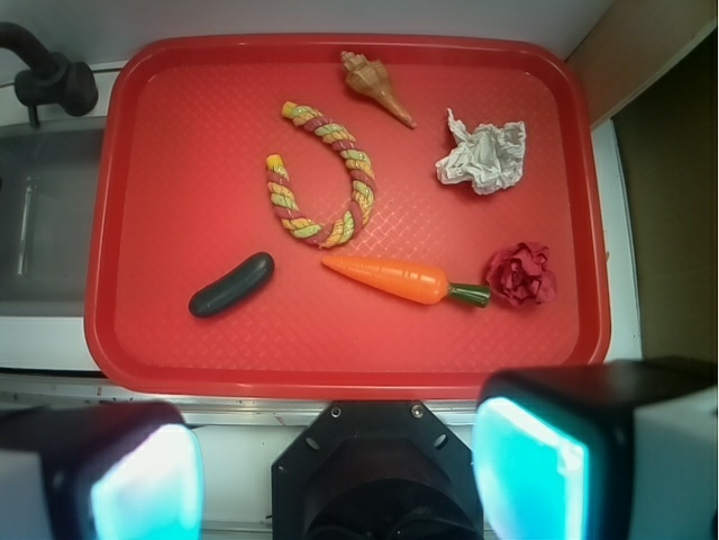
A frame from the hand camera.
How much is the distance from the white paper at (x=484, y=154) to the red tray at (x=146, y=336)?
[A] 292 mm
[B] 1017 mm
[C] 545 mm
A
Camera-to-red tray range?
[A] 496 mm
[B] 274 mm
B
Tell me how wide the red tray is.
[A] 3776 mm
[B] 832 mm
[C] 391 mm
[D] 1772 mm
C
